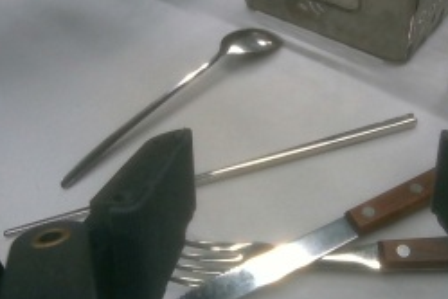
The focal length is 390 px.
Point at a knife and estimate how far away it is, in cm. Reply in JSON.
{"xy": [398, 202], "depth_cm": 18.8}
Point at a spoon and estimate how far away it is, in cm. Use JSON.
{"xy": [249, 42], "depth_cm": 29.0}
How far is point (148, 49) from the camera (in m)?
0.315
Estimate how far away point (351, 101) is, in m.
0.251
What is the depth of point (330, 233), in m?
0.186
